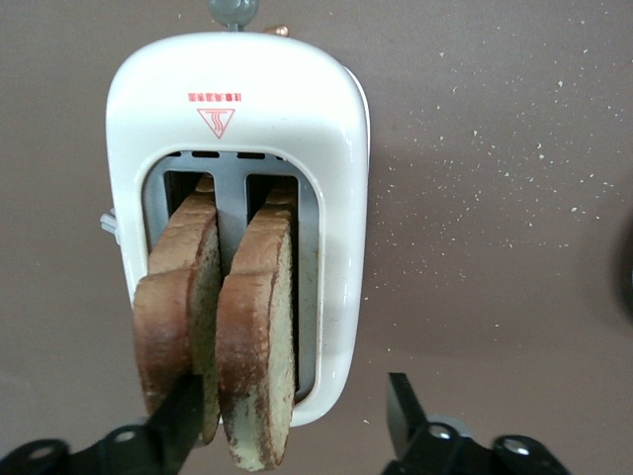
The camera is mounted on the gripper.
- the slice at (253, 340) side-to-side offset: Left by 1.2 centimetres.
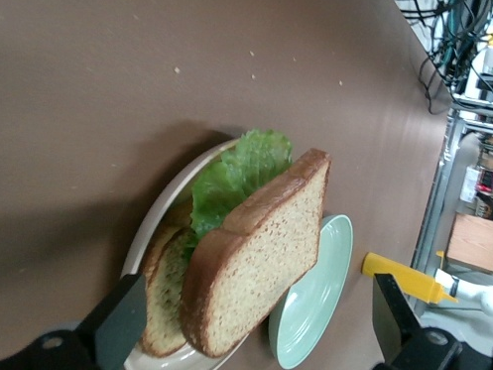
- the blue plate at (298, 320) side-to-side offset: Right by 2.7 centimetres.
